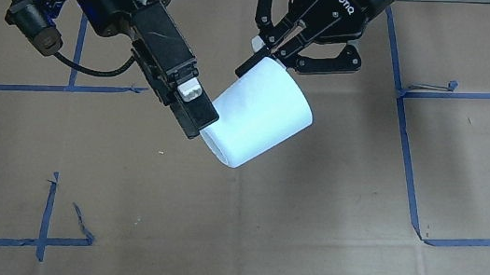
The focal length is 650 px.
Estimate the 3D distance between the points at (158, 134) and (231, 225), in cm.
17.6
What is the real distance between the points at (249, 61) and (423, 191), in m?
0.415
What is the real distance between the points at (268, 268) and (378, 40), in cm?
41.6
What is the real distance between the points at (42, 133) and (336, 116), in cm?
42.2
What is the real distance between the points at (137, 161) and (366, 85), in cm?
35.8
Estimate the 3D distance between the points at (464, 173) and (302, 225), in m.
0.244
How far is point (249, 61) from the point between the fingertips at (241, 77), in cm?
1.9
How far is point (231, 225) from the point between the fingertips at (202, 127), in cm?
31.5
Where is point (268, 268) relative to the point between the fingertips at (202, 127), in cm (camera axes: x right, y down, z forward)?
5.0, 17.5, 26.1
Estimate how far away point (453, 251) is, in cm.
86.4
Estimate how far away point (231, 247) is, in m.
0.853
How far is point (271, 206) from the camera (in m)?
0.882
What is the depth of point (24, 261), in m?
0.831
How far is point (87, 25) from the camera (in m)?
1.024
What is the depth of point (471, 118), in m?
0.972
